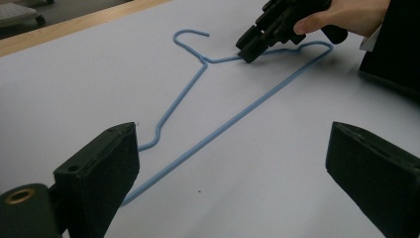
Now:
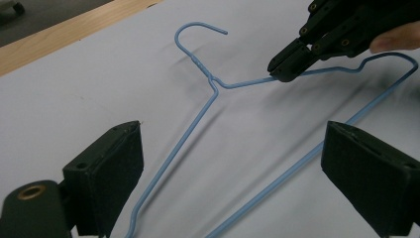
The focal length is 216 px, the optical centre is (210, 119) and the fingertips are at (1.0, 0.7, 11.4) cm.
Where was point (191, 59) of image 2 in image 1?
[186, 49]
